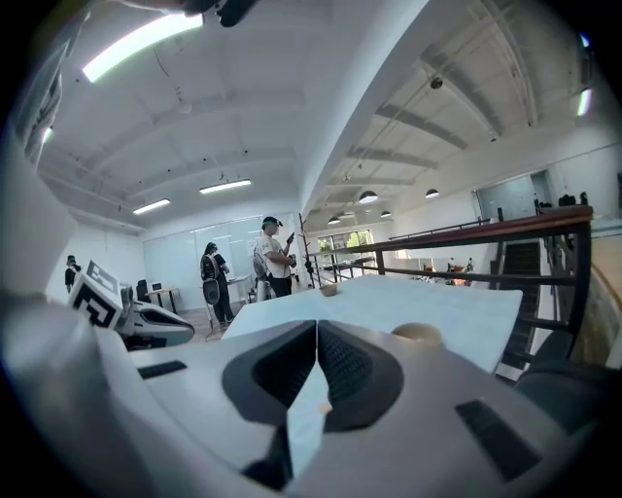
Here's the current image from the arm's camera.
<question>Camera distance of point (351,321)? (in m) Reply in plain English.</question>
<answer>Its depth is about 0.50 m.</answer>
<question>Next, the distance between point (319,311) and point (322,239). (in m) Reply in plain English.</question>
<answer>Around 4.86 m, point to point.</answer>
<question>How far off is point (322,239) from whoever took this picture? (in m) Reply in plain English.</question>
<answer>Looks like 5.45 m.</answer>
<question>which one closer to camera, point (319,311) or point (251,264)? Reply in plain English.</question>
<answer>I'd say point (319,311).</answer>
